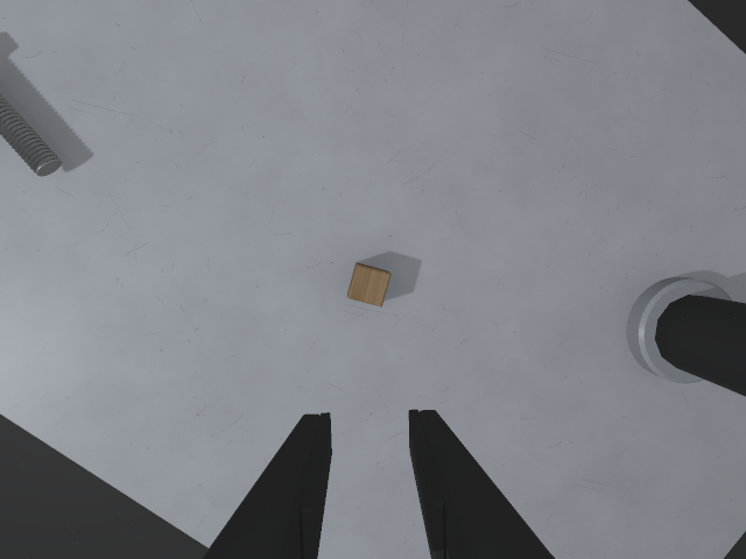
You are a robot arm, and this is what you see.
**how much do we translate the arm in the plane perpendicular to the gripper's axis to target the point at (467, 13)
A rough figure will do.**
Right by 3 inches; up by 8 inches

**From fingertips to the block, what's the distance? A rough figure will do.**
10 inches

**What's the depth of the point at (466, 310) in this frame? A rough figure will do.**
16 inches

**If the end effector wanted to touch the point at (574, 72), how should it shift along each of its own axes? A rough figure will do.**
Right by 7 inches; up by 7 inches; forward by 12 inches

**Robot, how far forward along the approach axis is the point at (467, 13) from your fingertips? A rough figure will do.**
12 inches

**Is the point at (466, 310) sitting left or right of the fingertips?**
Right

